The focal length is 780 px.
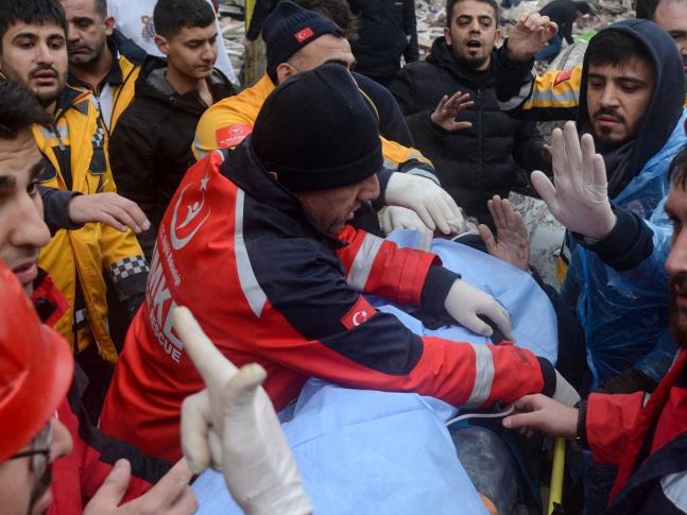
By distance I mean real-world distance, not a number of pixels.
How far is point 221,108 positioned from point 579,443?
250 cm

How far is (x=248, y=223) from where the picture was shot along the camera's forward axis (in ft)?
7.73

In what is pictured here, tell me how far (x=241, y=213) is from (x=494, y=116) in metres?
2.59

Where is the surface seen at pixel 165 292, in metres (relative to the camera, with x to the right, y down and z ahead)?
(-0.56, 0.11, 2.54)

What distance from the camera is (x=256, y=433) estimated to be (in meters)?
1.26

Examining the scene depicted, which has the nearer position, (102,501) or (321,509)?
(102,501)

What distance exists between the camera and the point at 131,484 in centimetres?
221

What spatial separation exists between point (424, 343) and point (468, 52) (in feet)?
9.64

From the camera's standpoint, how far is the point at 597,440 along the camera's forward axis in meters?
2.25

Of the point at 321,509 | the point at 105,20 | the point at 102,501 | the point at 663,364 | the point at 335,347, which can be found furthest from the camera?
the point at 105,20

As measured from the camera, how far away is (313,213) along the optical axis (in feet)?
8.12

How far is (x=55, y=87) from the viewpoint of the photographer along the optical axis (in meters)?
3.97

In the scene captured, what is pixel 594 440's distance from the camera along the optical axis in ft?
7.40

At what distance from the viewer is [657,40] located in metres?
3.13

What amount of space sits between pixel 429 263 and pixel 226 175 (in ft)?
2.47

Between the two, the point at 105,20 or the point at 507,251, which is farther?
the point at 105,20

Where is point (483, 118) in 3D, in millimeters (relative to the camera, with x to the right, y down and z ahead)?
(826, -815, 4555)

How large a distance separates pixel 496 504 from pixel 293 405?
2.26 feet

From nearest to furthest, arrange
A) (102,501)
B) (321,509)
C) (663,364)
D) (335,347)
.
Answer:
(102,501), (321,509), (335,347), (663,364)

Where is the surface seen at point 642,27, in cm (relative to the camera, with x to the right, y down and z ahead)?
(123, -95, 316)

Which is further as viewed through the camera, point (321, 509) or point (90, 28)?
point (90, 28)

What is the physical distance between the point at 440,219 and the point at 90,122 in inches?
74.3

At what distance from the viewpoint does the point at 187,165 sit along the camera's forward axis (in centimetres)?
434
